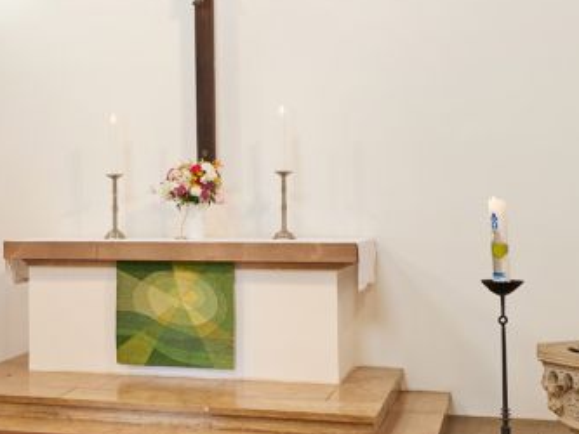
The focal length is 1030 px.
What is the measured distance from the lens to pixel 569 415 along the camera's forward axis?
4.14 metres

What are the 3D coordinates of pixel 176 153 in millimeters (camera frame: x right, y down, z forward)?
(-756, -423, 6818)

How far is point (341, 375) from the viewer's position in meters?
5.91

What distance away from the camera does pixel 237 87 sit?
6799 millimetres

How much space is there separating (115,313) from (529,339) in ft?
8.08

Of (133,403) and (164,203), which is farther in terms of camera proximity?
(164,203)

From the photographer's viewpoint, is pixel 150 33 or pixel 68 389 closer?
pixel 68 389

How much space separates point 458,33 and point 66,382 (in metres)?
3.18

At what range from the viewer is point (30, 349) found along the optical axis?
612 cm

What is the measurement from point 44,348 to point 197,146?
1.64 m

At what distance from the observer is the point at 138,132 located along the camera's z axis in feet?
22.6

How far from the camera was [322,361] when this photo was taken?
5.78 meters

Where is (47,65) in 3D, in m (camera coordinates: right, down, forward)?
(-1.69, -1.07, 7.01)

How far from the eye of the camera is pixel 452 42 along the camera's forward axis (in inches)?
257

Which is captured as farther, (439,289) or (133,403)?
(439,289)

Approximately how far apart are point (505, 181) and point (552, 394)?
96.0 inches

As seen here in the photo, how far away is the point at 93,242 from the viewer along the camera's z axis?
5.88m

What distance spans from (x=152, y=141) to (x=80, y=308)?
4.59ft

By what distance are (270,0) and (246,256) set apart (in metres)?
1.95

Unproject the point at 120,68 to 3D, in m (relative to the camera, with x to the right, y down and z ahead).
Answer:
(-1.15, -1.02, 6.91)

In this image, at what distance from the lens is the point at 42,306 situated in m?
6.03
